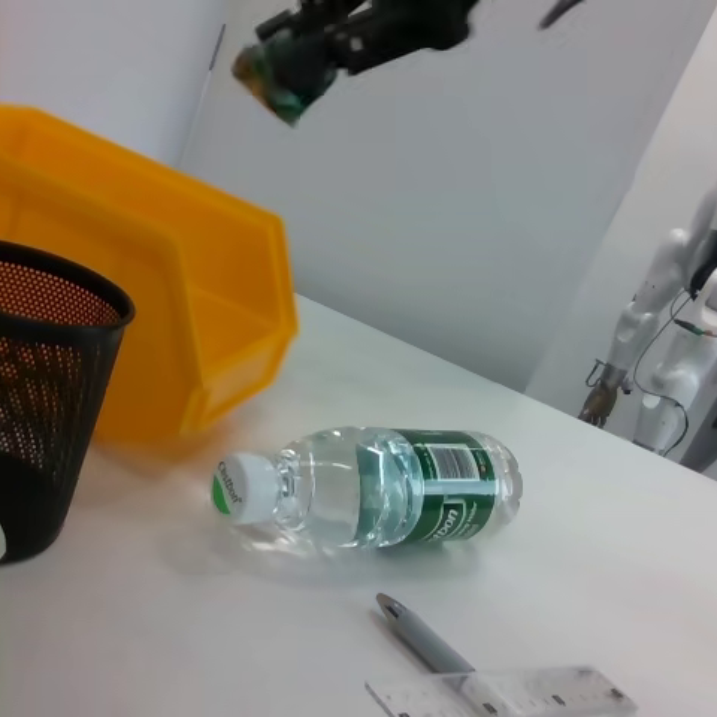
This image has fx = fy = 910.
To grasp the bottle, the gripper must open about 2.3 inches.
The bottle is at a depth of 16.8 inches.
